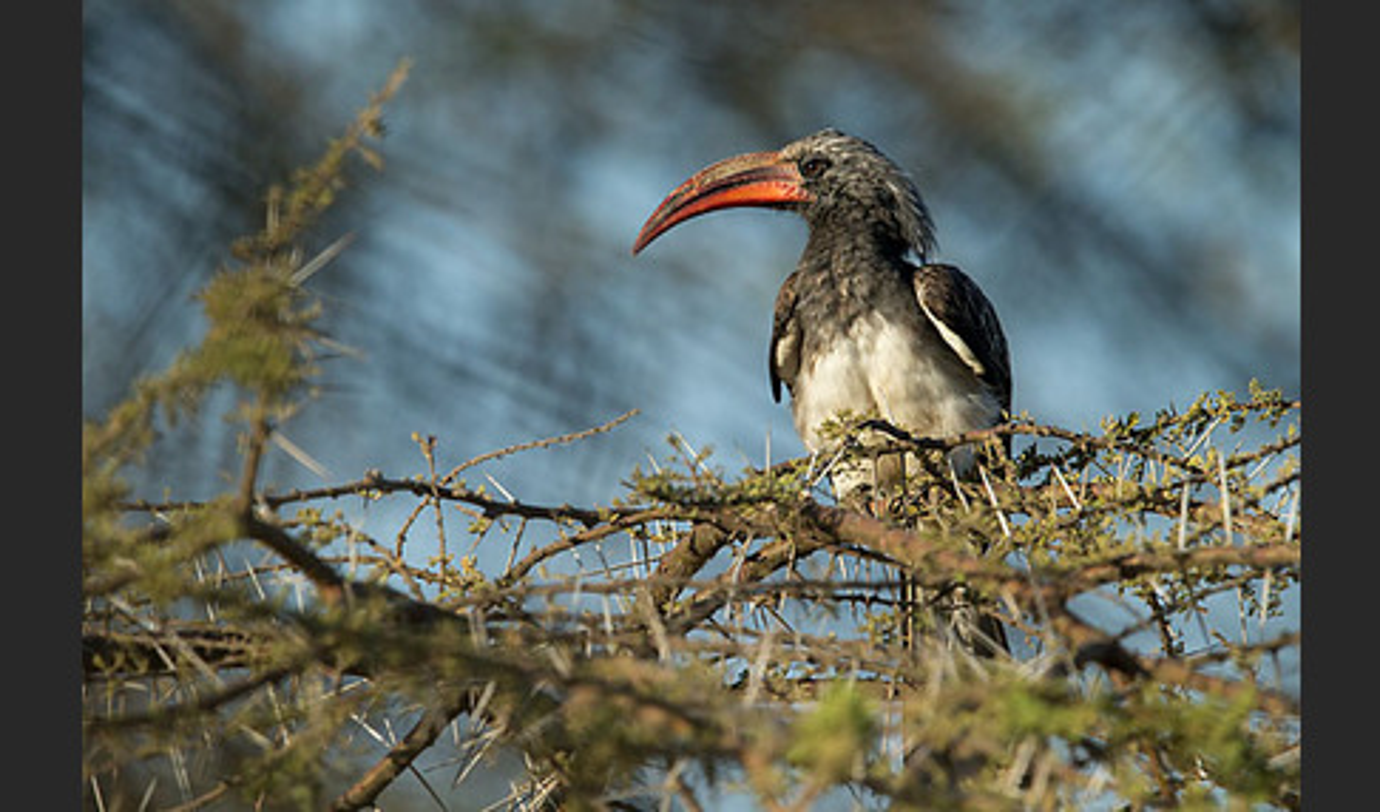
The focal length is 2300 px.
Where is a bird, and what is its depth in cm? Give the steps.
Pixel: (861, 305)
Edges: (765, 151), (1003, 645)
Size in pixels = √((1003 - 765)² + (645 - 151)²) = 548 px
True size ≈ 24.0 cm
Distance = focal length × true size / size in pixels = 2300 × 24.0 / 548 = 100.7 cm
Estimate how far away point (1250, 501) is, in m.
0.66
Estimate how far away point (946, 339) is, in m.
0.99
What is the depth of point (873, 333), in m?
0.99
